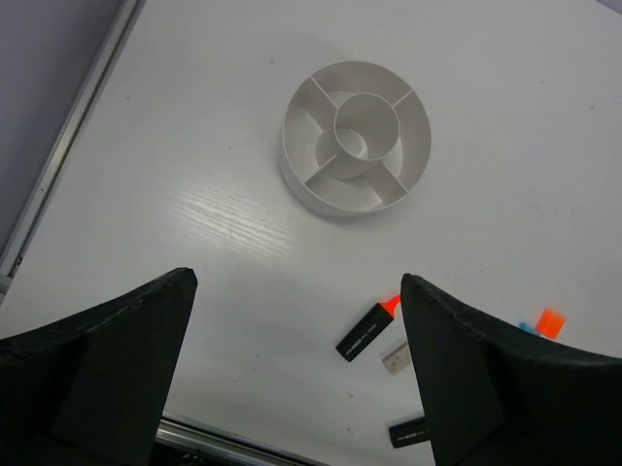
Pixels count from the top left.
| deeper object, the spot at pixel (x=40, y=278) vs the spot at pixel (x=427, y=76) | the spot at pixel (x=427, y=76) |
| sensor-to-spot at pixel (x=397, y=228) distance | 46.5 cm |
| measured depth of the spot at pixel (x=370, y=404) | 45.1 cm |
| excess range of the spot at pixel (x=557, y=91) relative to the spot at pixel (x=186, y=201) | 8.2 cm |
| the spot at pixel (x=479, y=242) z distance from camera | 48.1 cm |
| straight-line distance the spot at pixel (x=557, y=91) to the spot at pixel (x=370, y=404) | 47.8 cm |
